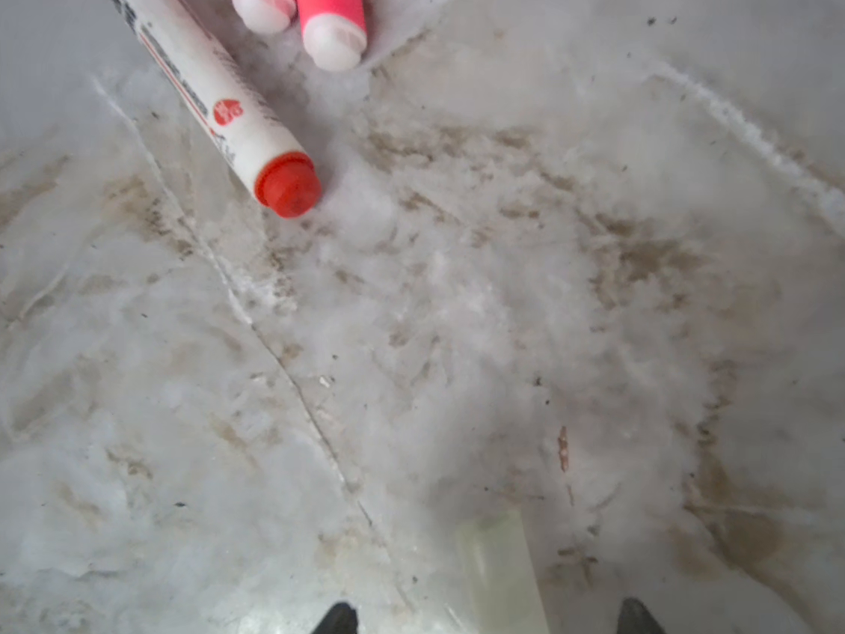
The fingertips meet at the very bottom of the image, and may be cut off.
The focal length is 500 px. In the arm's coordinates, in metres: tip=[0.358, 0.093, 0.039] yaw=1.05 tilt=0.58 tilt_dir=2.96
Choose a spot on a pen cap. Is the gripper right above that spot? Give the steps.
Pen cap: pixel (508, 595)
Spot straight below the gripper: (510, 584)
Offset right in the picture: about -0.001 m
Offset up in the picture: about -0.003 m
Picture right, in the arm's axes = (cos(yaw), sin(yaw)) = (cos(1.05), sin(1.05)) = (0.498, 0.867)
Picture up, in the arm's axes = (-sin(yaw), cos(yaw)) = (-0.867, 0.498)
Move = offset right * picture right + offset up * picture up = -0.001 * (0.498, 0.867) + (-0.003) * (-0.867, 0.498) = (0.002, -0.002) m
New position = tip + move = (0.358, 0.093) + (0.002, -0.002) = (0.360, 0.091) m
Length of the move = sqrt(0.002^2 + (-0.002)^2) = 0.003 m
Lined up (within 0.02 m)? 0.003 < 0.02, so yes
